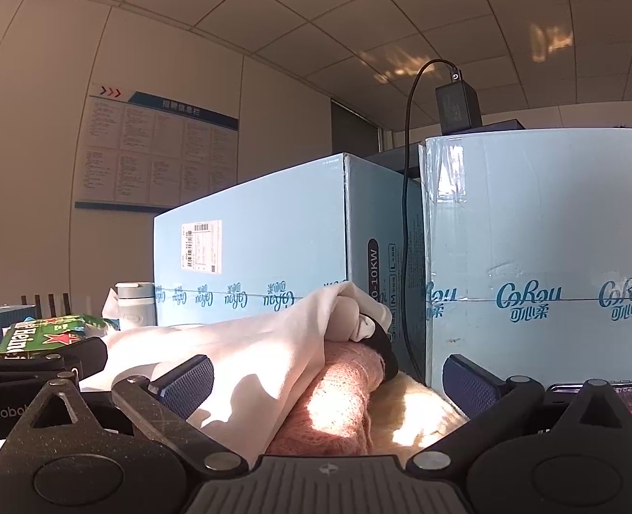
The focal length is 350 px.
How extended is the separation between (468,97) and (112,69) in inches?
91.56

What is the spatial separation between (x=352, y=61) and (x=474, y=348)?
10.401ft

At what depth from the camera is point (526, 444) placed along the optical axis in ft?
0.173

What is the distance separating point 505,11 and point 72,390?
2.953 metres

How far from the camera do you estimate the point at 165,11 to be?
193.5cm

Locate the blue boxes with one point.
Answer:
(261, 241)

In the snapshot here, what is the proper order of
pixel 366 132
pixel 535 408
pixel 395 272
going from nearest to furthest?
1. pixel 535 408
2. pixel 395 272
3. pixel 366 132

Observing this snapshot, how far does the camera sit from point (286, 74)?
120.13 inches

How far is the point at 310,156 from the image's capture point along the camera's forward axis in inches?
129.45

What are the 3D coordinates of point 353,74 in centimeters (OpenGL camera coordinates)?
(35.0, 173.9, -307.8)

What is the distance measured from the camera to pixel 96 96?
1736mm

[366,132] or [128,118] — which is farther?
[366,132]

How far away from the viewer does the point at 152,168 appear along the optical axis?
207.4 centimetres

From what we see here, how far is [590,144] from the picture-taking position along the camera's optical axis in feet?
0.719

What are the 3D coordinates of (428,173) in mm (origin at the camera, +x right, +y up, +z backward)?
(97, 73, -292)

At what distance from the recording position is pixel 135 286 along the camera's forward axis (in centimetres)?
63.5

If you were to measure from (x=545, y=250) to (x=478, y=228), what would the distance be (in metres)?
0.059

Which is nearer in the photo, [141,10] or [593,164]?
[593,164]
